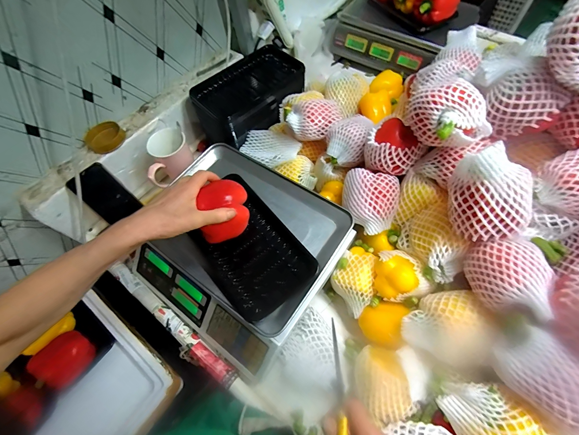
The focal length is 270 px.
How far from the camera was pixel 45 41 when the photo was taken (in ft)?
1.437

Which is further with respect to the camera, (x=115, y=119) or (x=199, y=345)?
(x=115, y=119)

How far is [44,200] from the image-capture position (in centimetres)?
51.3

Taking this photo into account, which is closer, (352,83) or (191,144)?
(352,83)

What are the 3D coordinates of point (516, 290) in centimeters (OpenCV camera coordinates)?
(26.5, 8.5, 31.7)

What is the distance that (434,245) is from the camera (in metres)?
0.405

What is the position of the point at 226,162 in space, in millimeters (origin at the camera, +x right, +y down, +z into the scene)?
(-127, -111, 547)

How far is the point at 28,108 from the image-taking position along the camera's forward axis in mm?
472

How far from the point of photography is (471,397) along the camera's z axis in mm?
326

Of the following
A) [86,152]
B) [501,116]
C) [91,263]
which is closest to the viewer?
[91,263]

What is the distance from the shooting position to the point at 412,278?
1.370ft

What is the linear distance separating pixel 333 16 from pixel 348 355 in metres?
0.946

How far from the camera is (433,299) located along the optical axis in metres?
0.393

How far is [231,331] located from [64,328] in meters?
0.402

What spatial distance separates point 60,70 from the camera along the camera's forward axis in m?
0.477

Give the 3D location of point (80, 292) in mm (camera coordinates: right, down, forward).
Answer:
(-252, 91, 327)

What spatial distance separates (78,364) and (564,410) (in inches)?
29.60

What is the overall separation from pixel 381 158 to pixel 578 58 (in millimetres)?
241

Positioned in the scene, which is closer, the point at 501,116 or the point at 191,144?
the point at 501,116

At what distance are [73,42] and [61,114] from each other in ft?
0.424

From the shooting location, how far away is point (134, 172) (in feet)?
2.072

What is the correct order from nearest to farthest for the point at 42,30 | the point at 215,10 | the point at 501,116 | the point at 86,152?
the point at 501,116 → the point at 42,30 → the point at 86,152 → the point at 215,10

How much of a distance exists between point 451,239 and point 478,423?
0.736 feet
